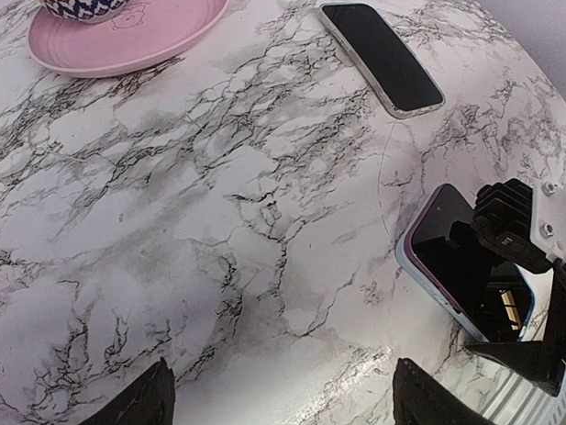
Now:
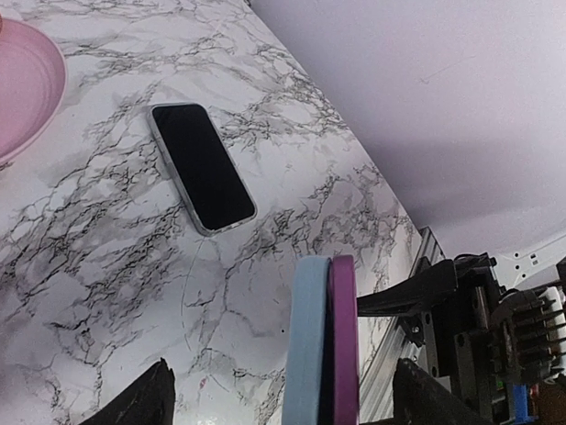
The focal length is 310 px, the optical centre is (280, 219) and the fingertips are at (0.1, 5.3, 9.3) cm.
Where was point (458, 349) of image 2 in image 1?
out of view
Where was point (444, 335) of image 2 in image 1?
out of view
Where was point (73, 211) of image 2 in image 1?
[256, 92]
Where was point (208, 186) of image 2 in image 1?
[394, 72]
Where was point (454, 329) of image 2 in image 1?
out of view
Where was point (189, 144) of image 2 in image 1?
[366, 35]
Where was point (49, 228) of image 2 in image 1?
[231, 106]
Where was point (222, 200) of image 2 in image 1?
[410, 85]
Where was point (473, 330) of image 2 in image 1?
out of view
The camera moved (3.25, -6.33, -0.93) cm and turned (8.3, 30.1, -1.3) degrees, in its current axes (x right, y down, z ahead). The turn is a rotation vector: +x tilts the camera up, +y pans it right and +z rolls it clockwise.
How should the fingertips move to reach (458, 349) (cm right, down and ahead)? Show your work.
Same point in image 1: out of view, so can't triangulate
Estimated depth: about 15.1 cm
Right of the camera: about 10.5 cm
Down from the camera: about 7.6 cm
From the fingertips = (right, down, depth) - fingertips = (10.5, 7.6, 15.1) - (0.1, 5.3, 9.3) = (10.4, 2.3, 5.8) cm
Between the fingers? no
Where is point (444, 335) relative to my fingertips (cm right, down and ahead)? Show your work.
Same point in image 1: out of view, so can't triangulate
Estimated depth: about 18.0 cm
Right of the camera: about 11.1 cm
Down from the camera: about 7.9 cm
From the fingertips = (right, down, depth) - fingertips = (11.1, 7.9, 18.0) - (0.1, 5.3, 9.3) = (11.0, 2.6, 8.7) cm
Between the fingers? no
